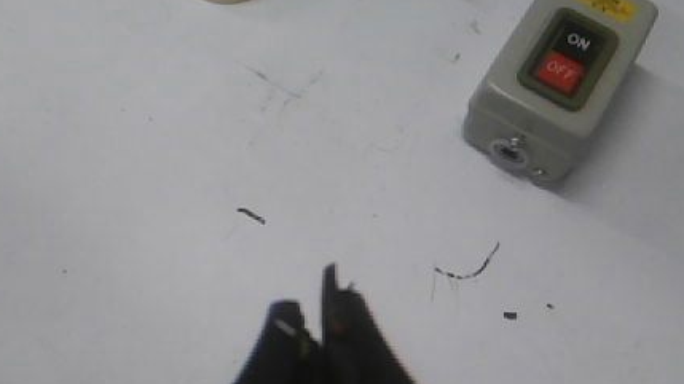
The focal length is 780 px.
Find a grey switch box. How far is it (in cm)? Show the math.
Location: (541, 99)
Edge pixels: (506, 46), (610, 103)
Size in the image = √((610 - 506)² + (103 - 46)²) = 119 px
Physical size ≈ 5.4 cm
Depth = focal length × physical size / size in the image = 780 × 5.4 / 119 = 35.4 cm
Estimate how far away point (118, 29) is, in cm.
43.0
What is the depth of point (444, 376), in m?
0.351
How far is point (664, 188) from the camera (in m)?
0.403
